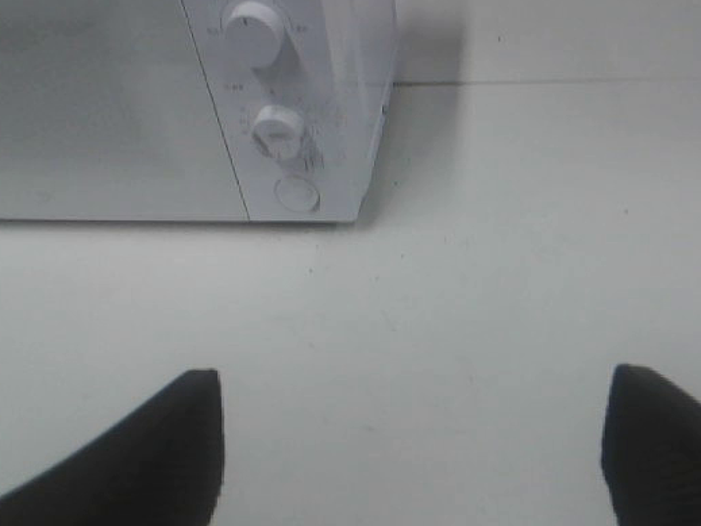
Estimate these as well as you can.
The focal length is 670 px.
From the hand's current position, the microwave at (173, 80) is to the left.
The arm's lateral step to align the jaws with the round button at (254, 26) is 9.2 centimeters left.
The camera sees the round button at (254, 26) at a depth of 42.5 centimeters.
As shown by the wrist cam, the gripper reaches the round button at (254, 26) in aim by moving up.
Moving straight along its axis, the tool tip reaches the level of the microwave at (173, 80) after 38.6 centimeters.
